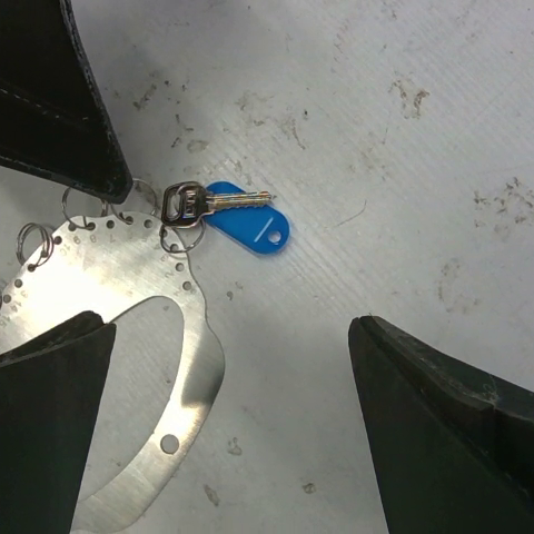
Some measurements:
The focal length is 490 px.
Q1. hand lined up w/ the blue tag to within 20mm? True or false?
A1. False.

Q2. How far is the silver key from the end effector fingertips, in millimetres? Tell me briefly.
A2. That's about 101mm.

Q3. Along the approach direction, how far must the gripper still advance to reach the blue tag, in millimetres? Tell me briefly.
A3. Around 79mm to go.

